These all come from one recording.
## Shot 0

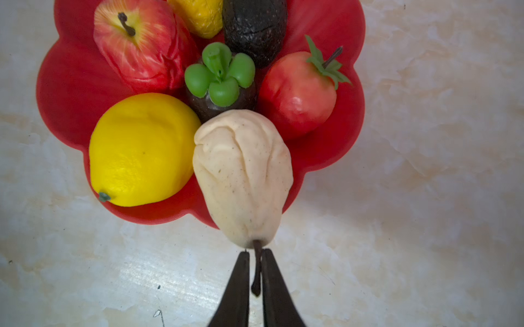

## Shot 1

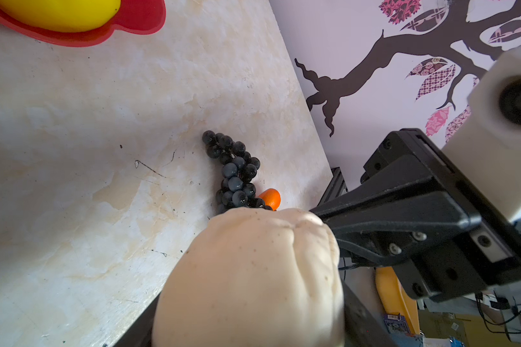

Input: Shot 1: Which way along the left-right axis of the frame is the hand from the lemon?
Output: right
